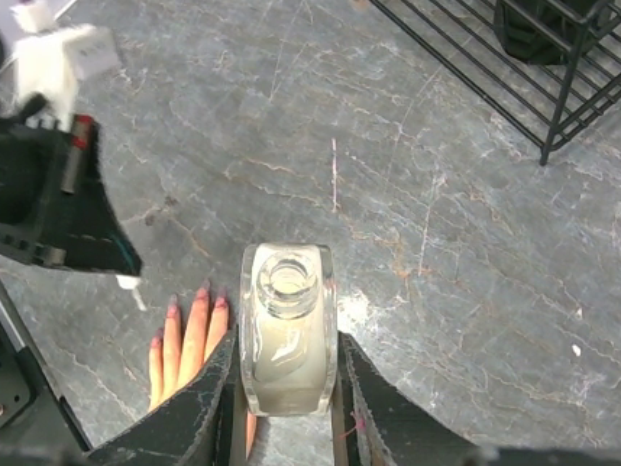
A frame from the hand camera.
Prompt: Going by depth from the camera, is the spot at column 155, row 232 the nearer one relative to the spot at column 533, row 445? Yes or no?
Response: no

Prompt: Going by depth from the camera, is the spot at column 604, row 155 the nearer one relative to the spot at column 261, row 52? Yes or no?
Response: yes

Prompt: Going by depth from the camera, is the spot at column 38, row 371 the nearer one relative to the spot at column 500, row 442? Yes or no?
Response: no

